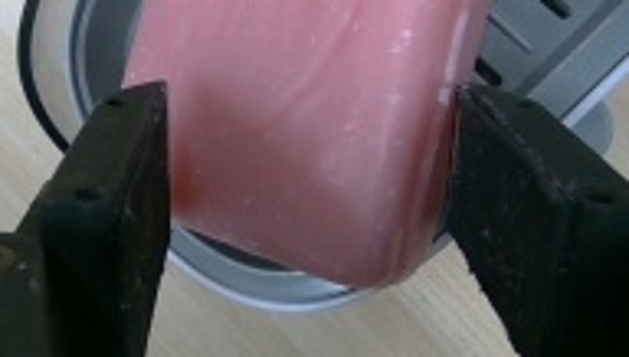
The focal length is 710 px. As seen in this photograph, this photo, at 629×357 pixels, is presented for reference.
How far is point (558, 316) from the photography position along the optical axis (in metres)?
0.078

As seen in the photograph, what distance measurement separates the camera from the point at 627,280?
0.076 metres

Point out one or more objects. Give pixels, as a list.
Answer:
- pink rectangular soap bar (329, 11)

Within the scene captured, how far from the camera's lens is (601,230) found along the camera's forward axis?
0.073 metres

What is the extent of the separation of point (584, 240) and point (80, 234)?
0.050 metres

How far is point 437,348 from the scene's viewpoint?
19.5cm

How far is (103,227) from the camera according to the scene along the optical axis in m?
0.070

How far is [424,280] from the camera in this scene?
189 mm

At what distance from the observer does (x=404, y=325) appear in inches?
7.60

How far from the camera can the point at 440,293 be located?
0.623 feet

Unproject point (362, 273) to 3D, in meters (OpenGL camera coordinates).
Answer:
(0.006, -0.012, -0.096)

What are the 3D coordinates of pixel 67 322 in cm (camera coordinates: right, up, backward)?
(-2.6, -1.5, -7.5)
